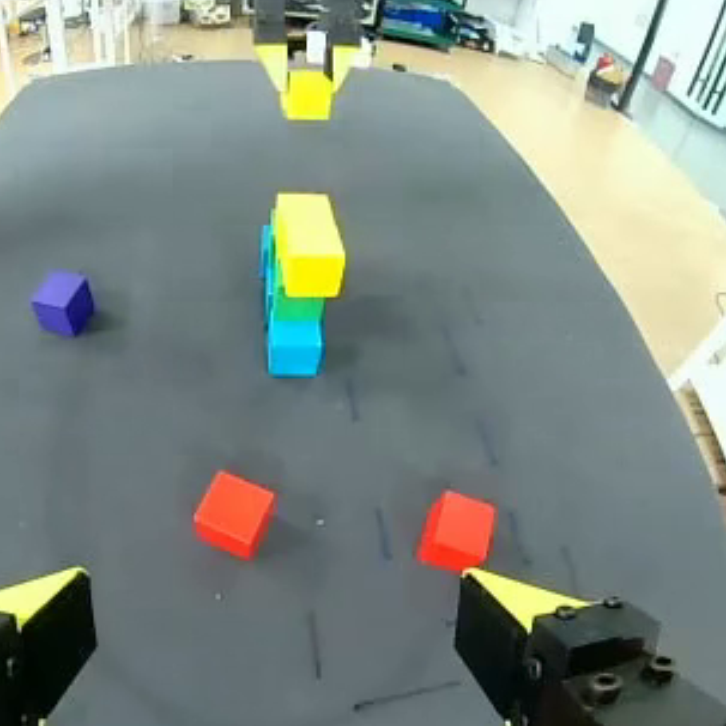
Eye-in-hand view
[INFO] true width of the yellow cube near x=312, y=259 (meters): 0.035
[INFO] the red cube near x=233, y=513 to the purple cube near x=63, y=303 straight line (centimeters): 18.0
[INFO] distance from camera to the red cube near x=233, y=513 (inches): 9.3
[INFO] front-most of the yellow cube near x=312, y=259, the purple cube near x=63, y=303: yellow cube
